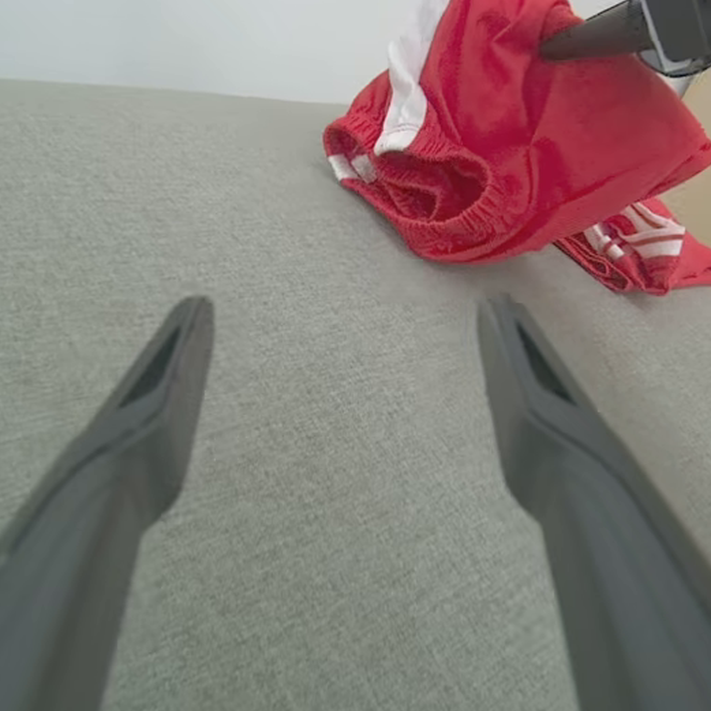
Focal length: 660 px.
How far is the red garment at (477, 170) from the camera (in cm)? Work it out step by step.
Actual size ≈ 12.5 cm
Opposite edges: (409, 246), (578, 60)
Size in pixels = sqrt((578 - 409)^2 + (246 - 60)^2) = 251 px
Depth = focal length * actual size / size in pixels = 660 * 12.5 / 251 = 32.9 cm
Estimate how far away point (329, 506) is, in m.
0.201
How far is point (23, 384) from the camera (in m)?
0.191
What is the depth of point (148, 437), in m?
0.078
